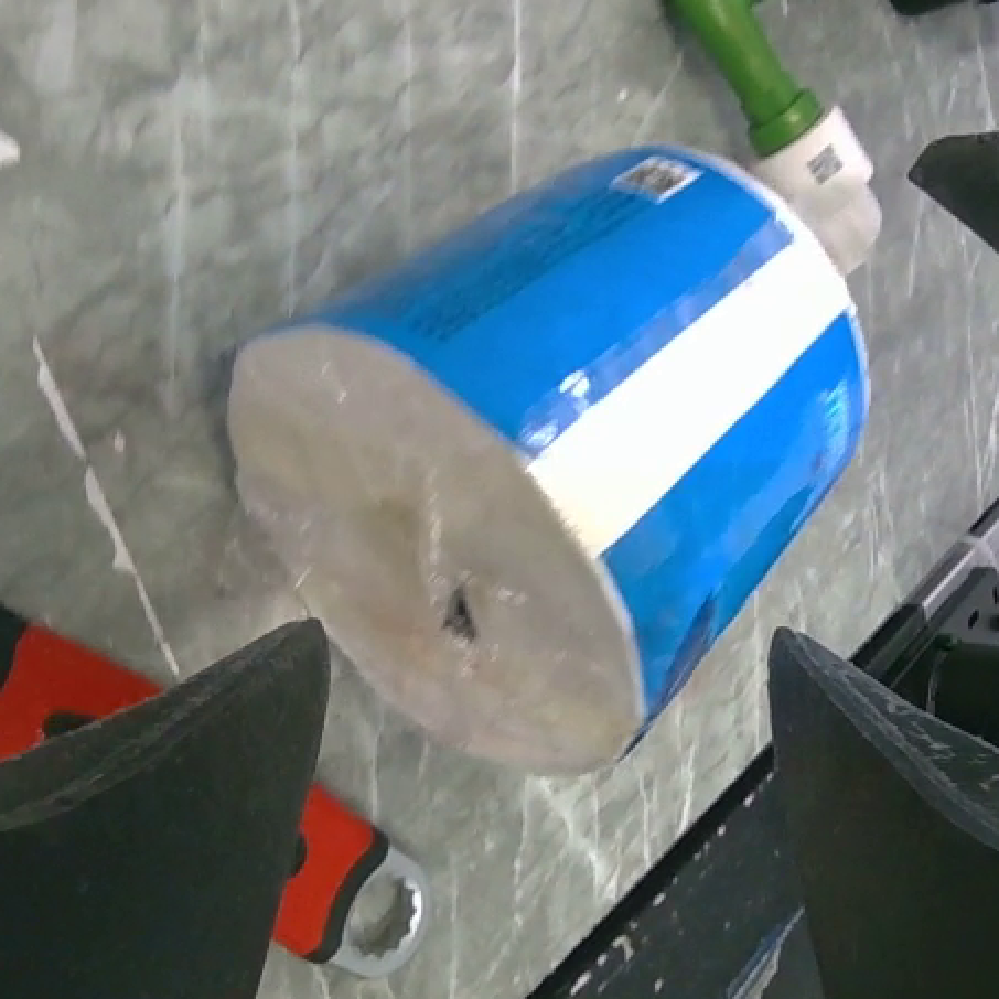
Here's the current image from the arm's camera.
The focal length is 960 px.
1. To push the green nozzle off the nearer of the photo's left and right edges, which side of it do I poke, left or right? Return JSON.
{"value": "left"}
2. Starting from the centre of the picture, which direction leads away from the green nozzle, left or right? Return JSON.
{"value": "left"}
